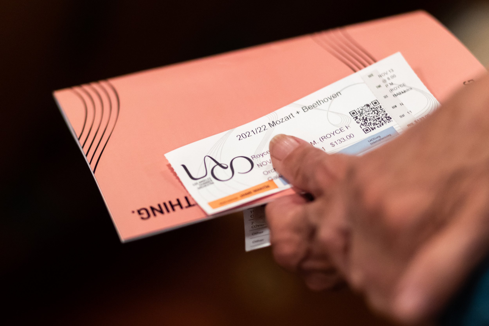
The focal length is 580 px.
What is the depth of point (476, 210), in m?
0.205
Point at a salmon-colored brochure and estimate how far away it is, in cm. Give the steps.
Location: (230, 102)
Opposite edges: (86, 158), (444, 29)
Apparent span = √((444 − 86)² + (158 − 29)²) = 381 px
Real span ≈ 20.5 cm
Depth = focal length × real span ÷ apparent span = 580 × 20.5 ÷ 381 = 31.2 cm
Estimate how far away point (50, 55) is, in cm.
41.5
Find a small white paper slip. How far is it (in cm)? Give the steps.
Location: (255, 228)
Opposite edges: (254, 207), (256, 249)
Apparent span = √((256 − 254)² + (249 − 207)²) = 42 px
Real span ≈ 2.0 cm
Depth = focal length × real span ÷ apparent span = 580 × 2.0 ÷ 42 = 27.6 cm
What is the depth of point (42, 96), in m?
0.423
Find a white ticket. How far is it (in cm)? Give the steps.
Location: (307, 121)
Opposite edges: (184, 183), (421, 84)
Apparent span = √((421 − 184)² + (183 − 84)²) = 257 px
Real span ≈ 12.8 cm
Depth = focal length × real span ÷ apparent span = 580 × 12.8 ÷ 257 = 28.9 cm
